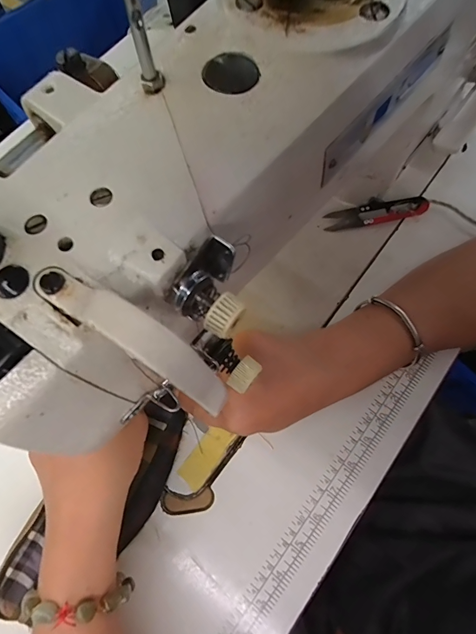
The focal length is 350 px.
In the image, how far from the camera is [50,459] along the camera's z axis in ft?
0.71

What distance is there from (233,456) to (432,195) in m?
0.33

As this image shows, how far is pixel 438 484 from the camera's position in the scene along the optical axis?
1.434 feet

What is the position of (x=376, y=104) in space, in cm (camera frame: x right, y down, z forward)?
(6.5, -10.0, 17.0)

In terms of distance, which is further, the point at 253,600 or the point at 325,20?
the point at 253,600

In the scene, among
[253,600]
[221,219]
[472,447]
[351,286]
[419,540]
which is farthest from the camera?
[472,447]

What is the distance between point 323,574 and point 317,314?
21.6 centimetres

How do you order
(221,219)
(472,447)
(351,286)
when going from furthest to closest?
(472,447)
(351,286)
(221,219)

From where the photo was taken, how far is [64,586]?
0.655ft

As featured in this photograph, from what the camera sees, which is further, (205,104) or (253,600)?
(253,600)

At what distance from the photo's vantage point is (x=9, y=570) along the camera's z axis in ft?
0.81

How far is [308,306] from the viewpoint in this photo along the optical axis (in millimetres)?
347

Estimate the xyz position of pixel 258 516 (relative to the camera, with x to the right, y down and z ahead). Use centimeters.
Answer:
(1.6, 16.5, 28.8)

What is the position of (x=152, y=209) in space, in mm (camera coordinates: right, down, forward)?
(-29, -36, 120)

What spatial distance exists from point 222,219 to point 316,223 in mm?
262

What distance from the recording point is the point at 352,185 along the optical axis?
13.97 inches

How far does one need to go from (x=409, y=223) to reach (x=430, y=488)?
12.77 inches

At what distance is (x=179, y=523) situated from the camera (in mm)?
287

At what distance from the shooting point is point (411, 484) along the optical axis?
44.6 cm

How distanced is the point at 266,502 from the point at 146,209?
10.35 inches

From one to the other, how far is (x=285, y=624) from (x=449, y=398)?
69.9cm

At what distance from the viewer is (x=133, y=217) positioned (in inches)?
4.68

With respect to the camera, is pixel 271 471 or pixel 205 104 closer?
pixel 205 104
